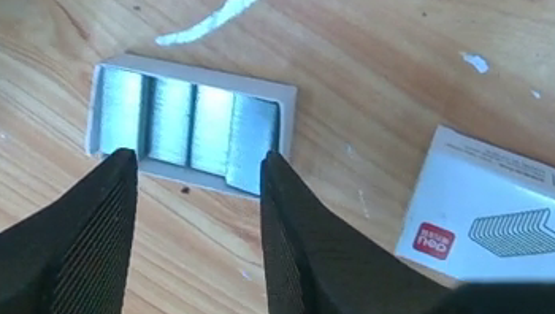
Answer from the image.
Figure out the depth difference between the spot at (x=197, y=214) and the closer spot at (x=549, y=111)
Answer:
4.1 cm
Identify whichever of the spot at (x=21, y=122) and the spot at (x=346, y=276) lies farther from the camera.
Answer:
the spot at (x=21, y=122)
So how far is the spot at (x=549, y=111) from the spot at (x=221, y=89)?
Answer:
8.1 cm
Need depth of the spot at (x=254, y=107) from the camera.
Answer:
17.8 cm
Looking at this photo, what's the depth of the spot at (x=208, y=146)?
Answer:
19.1 cm
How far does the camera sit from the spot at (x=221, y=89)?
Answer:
18.0 cm
